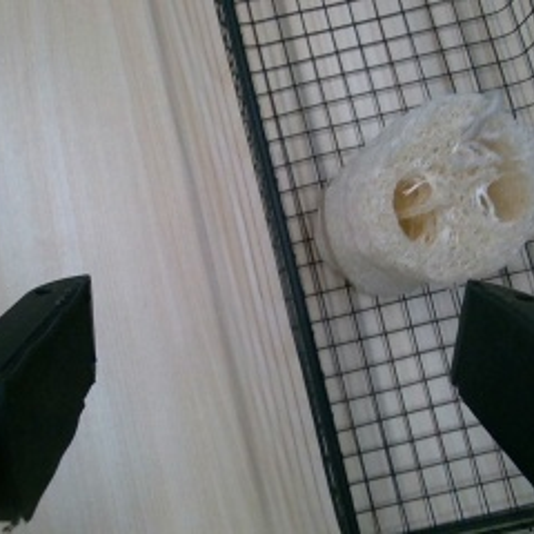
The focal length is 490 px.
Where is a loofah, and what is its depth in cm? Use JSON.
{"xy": [437, 205], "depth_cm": 16.1}
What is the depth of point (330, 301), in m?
0.238
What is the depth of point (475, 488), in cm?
22.8
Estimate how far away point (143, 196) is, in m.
0.246
